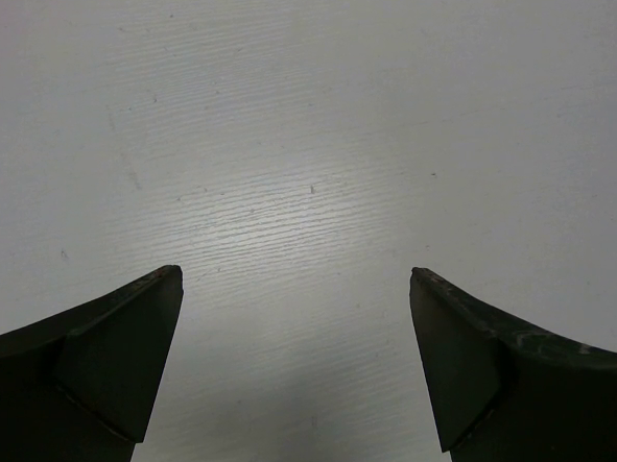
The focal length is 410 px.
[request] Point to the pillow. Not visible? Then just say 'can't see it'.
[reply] can't see it
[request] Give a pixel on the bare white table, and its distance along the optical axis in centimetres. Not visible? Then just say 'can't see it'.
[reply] (316, 164), 28.8 centimetres
